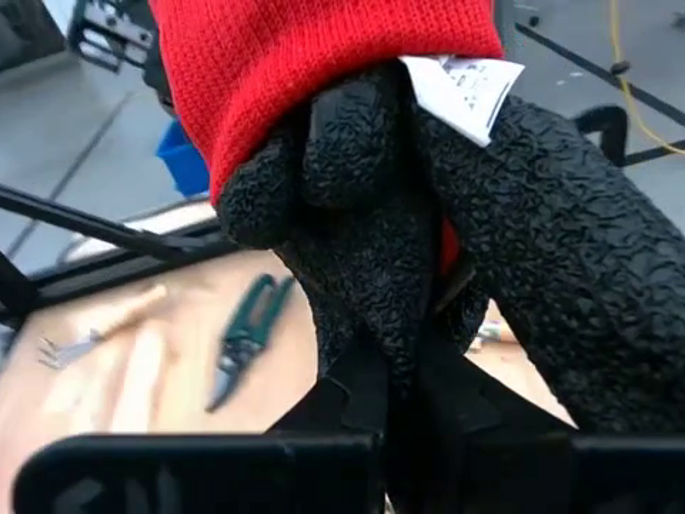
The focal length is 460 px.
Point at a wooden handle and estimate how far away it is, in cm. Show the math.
Position in the image: (136, 306)
Edge pixels: (94, 332), (166, 290)
Apparent size = √((166 − 94)² + (332 − 290)²) = 83 px
True size ≈ 9.5 cm
Distance from the camera = focal length × true size / apparent size = 460 × 9.5 / 83 = 52.7 cm
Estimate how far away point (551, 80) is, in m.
2.611
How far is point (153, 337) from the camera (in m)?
0.524
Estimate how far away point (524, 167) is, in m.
0.078
